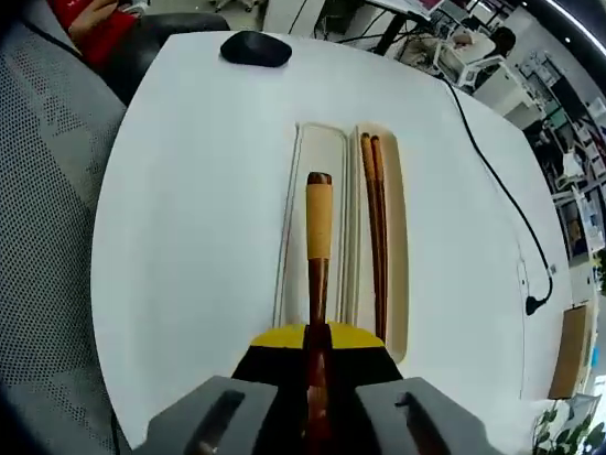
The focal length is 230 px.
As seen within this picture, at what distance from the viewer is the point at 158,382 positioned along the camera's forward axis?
125 mm

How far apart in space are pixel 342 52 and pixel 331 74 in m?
0.09

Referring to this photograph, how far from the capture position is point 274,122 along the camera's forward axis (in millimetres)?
227

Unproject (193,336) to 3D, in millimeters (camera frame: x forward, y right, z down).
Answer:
(148, -83, 82)

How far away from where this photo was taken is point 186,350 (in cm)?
14.2

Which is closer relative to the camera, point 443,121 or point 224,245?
point 224,245

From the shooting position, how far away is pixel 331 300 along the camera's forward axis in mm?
184

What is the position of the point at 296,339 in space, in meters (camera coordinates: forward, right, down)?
(0.090, -0.003, 0.047)

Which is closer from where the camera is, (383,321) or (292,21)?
(383,321)

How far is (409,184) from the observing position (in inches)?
9.76

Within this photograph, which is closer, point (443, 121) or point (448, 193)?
point (448, 193)

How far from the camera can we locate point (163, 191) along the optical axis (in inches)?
6.91

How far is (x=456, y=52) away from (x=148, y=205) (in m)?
2.28

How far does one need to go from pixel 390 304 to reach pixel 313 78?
0.29 m

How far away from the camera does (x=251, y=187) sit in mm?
198

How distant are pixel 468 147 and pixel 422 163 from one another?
169 mm

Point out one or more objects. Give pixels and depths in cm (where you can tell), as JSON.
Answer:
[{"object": "black cable", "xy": [508, 194]}, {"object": "dark wooden utensil", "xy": [318, 221], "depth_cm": 13.5}, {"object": "cream cutlery case", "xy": [294, 251], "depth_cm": 18.9}, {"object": "black mouse", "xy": [256, 49], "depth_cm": 23.6}, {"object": "mesh chair", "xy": [25, 194]}]

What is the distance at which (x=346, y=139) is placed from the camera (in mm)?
242
